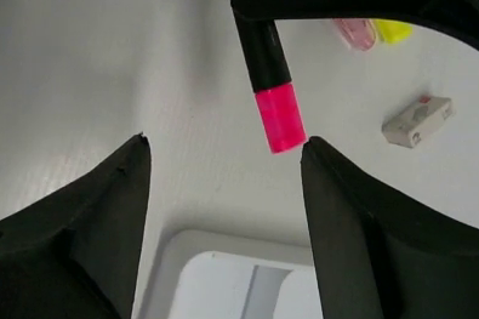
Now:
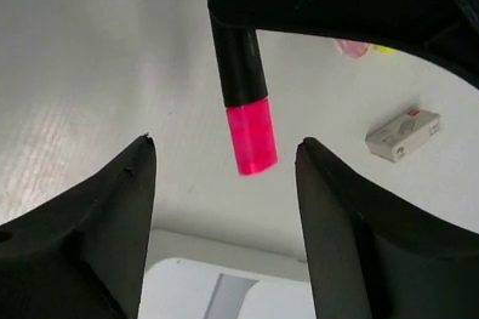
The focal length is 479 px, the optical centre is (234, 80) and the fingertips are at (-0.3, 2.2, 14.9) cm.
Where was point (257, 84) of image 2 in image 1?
[281, 70]
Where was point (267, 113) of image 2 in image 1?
[292, 96]
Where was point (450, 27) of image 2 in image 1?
out of view
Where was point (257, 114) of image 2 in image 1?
[283, 97]
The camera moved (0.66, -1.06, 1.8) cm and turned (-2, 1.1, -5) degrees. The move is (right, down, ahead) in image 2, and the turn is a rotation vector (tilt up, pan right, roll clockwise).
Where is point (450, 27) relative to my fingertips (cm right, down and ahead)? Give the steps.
Match in image 1: out of view, so can't triangulate
Depth by eye ≈ 16.1 cm
Right of the camera = (x - centre x) × depth / focal length = (450 - 234) × 16.1 / 479 = 7.3 cm
Down from the camera = (y - centre y) × depth / focal length = (27 - 80) × 16.1 / 479 = -1.8 cm
From the fingertips = (right, down, depth) - fingertips = (7.3, -1.8, 16.1) - (-0.3, 2.2, 14.9) = (7.6, -4.0, 1.2) cm
Between the fingers? no
